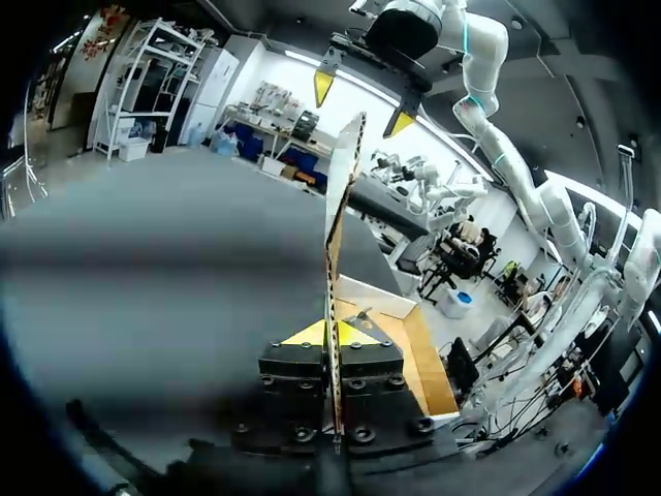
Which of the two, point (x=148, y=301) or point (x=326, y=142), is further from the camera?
Point (x=326, y=142)
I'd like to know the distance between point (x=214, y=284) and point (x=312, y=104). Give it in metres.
4.99 metres
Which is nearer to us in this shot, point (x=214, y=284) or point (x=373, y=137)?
Point (x=214, y=284)
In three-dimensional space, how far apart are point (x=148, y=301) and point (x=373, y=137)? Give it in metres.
5.06 metres
